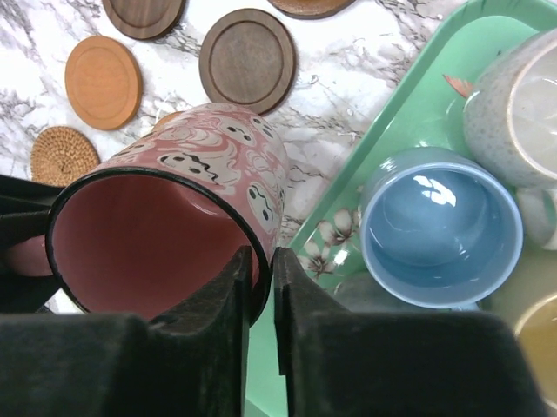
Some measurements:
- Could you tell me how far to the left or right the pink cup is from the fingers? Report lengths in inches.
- Something like 2.5 inches left.
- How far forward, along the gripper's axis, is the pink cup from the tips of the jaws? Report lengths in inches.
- Approx. 1.2 inches.
